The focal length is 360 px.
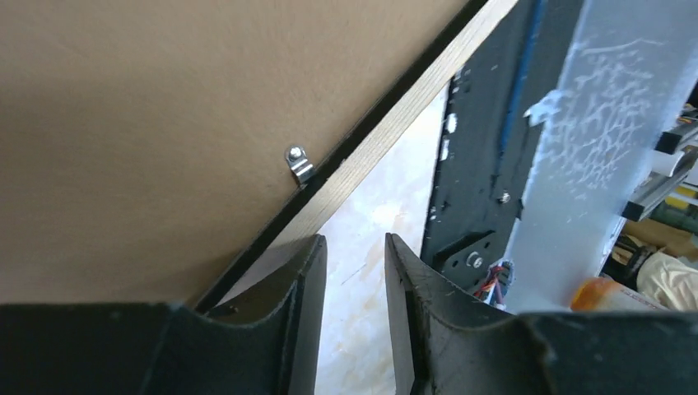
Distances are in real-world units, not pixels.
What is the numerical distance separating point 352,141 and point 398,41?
0.048 metres

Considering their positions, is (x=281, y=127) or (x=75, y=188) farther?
(x=281, y=127)

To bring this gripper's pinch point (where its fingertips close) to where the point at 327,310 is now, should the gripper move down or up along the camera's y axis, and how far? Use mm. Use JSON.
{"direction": "down", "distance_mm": 48}

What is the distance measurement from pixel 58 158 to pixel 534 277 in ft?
1.466

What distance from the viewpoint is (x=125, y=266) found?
117mm

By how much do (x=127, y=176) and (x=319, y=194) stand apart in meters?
0.069

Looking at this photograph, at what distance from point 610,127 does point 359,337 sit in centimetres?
33.6

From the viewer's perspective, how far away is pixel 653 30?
0.326 meters

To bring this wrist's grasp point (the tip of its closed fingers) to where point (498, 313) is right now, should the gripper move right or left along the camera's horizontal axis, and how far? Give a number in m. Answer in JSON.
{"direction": "right", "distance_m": 0.029}

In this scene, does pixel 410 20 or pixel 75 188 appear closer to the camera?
pixel 75 188

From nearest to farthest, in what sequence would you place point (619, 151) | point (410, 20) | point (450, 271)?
point (410, 20) < point (450, 271) < point (619, 151)

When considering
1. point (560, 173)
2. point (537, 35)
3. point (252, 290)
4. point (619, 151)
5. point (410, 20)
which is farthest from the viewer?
point (619, 151)

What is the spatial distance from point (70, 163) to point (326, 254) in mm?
99

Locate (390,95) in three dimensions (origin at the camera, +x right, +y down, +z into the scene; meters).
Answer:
(0.016, -0.046, 0.160)

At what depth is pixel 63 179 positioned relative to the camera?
10.0 cm

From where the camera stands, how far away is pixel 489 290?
1.069 feet

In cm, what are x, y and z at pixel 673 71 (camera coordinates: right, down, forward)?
(37.5, -14.9, 41.4)

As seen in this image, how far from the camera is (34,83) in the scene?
91 mm

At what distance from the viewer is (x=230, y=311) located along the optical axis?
0.072 metres

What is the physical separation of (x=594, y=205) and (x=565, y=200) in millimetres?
107

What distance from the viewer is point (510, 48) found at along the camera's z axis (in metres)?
0.211

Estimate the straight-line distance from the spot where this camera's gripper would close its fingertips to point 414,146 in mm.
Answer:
76

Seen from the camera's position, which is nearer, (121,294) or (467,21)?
(121,294)

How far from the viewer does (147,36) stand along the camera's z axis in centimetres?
9.9

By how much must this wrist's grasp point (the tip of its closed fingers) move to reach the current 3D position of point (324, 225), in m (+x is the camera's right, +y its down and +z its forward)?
(-0.015, -0.005, 0.032)

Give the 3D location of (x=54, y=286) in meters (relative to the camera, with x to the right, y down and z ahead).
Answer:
(-0.092, 0.027, 0.108)

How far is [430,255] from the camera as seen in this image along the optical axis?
258 millimetres
